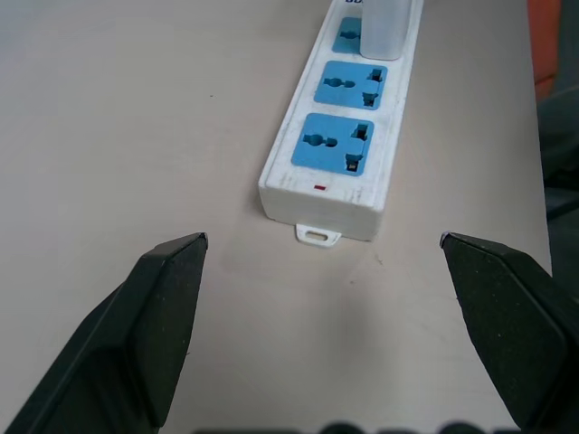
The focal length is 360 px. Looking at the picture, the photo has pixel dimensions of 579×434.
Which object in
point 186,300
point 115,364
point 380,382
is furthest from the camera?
point 380,382

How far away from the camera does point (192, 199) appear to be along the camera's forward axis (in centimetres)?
20.4

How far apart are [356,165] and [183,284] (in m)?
0.110

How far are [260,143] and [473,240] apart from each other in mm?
153

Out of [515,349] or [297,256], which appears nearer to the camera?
[515,349]

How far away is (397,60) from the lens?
0.196m

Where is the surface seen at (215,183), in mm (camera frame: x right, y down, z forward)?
(-43, -21, 208)

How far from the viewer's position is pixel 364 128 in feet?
0.584

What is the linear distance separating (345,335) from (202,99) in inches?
7.00

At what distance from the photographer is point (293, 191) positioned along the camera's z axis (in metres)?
0.163

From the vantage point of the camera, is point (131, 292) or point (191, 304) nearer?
point (131, 292)

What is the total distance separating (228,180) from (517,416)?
172 mm

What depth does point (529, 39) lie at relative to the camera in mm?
251

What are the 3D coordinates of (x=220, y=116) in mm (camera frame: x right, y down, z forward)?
(-46, -67, 233)

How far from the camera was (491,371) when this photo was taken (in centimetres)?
7.8

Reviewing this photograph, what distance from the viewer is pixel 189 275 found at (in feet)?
0.292

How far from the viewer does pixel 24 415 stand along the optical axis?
5.1 cm

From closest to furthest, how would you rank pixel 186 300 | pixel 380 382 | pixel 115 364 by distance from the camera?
pixel 115 364 < pixel 186 300 < pixel 380 382

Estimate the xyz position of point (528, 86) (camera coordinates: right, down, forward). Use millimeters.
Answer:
(156, -86, 230)

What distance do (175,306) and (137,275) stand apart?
0.011 metres

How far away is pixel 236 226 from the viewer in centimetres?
19.4

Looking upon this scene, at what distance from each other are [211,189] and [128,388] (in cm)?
15.2

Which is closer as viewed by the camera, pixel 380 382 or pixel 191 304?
pixel 191 304
